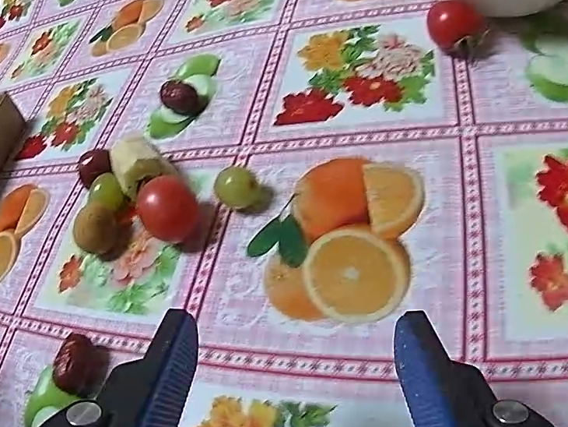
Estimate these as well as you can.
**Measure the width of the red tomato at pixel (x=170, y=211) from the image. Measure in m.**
0.03

